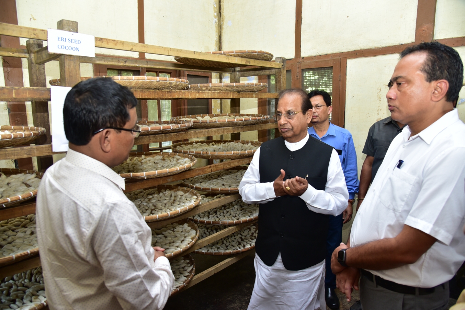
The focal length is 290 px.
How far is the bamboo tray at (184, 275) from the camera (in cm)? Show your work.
Edge pixels: (188, 254), (171, 295)
Real size ~ 35.3 cm
Apparent size = sqrt((188 - 171)**2 + (295 - 254)**2) = 44 px
Depth = focal length * real size / apparent size = 290 * 35.3 / 44 = 232.7 cm
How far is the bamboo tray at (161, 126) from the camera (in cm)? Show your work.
Edge pixels: (137, 124), (192, 124)
Real size ~ 37.7 cm
Apparent size = 192 - 137 = 55 px
Depth = focal length * real size / apparent size = 290 * 37.7 / 55 = 198.8 cm
